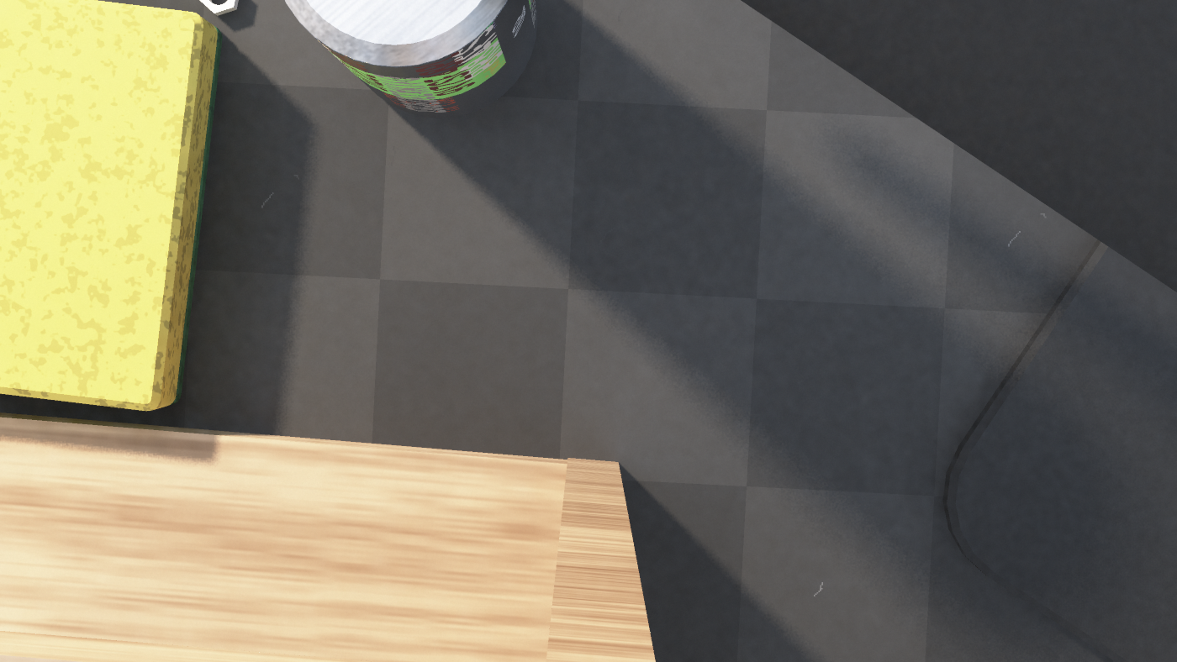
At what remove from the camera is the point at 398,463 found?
529mm

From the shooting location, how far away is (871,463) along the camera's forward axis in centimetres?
54.3

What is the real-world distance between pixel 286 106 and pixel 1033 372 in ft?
0.71

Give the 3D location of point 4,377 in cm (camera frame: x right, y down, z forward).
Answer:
(-15.3, 1.2, 51.2)

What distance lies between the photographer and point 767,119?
1.774 ft

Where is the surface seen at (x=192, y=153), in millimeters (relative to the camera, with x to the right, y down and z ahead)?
(-105, -47, 517)

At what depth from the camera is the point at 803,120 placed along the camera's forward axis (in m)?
0.54

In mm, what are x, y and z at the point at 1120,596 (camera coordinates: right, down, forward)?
(145, 72, 534)

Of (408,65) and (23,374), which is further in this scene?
(23,374)

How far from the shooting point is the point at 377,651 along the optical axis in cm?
53.0

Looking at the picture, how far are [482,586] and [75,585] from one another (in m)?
0.11

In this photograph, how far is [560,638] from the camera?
26.4cm

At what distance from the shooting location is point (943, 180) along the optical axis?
1.775 feet

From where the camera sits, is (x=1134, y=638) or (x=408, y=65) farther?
(x=1134, y=638)

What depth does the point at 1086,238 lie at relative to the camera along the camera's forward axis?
1.777 feet

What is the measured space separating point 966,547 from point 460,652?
141mm

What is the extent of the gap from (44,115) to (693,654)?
0.23m

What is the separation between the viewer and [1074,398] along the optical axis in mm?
533

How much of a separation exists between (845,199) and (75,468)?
0.22m

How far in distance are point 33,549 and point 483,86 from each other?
6.96 inches
